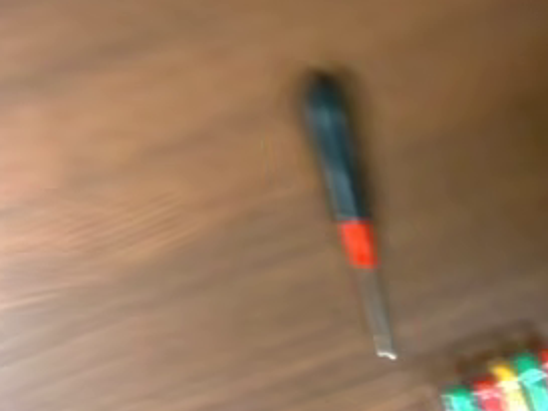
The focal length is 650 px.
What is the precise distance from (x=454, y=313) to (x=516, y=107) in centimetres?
11.2

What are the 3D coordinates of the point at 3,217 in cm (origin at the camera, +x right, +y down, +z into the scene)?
(-13.8, 0.6, 32.9)

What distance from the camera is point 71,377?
337mm

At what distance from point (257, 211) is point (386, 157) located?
0.071 metres

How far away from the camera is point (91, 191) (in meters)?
0.330

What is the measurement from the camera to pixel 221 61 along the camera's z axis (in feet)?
1.075

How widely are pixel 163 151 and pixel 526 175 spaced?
0.616ft

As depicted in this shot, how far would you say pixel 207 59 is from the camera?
0.327 meters

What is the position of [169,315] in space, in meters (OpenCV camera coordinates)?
(-0.054, 0.056, 0.337)

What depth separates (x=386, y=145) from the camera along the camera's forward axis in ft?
1.099

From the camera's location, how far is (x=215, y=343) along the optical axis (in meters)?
0.339

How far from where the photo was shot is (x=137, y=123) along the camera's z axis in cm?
32.8

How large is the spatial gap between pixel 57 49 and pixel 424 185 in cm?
20.0

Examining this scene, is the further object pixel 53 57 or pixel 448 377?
pixel 448 377

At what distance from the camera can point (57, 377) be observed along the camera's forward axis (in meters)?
0.337

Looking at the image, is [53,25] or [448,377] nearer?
[53,25]

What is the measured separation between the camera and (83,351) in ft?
1.104

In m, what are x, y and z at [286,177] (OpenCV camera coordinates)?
(0.006, -0.015, 0.334)

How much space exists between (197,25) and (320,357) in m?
0.182

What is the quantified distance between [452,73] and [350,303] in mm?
130
